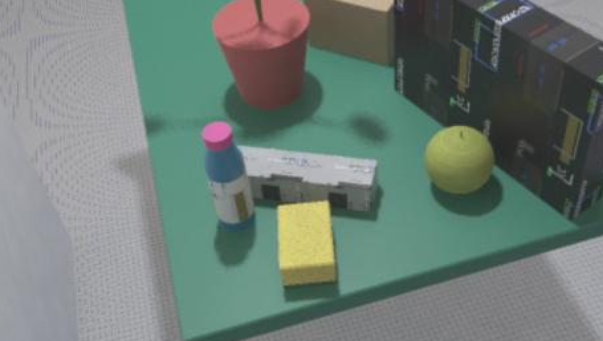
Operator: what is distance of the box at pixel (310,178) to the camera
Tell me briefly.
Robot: The depth of the box at pixel (310,178) is 33.2 inches.
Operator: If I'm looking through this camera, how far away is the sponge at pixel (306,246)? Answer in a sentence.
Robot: In this image, the depth of the sponge at pixel (306,246) is roughly 30.6 inches.
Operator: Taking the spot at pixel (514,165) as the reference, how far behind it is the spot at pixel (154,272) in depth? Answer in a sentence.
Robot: The distance from the camera to the spot at pixel (154,272) exceeds that to the spot at pixel (514,165) by 34.2 inches.
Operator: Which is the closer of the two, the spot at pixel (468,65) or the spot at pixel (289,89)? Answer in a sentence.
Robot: Out of the spot at pixel (468,65) and the spot at pixel (289,89), closest to the camera is the spot at pixel (468,65).
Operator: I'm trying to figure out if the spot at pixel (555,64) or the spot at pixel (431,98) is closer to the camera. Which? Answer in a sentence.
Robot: Between the spot at pixel (431,98) and the spot at pixel (555,64), the nearer to the camera turns out to be the spot at pixel (555,64).
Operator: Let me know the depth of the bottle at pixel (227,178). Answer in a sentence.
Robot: The distance between the lens and the bottle at pixel (227,178) is 31.0 inches.
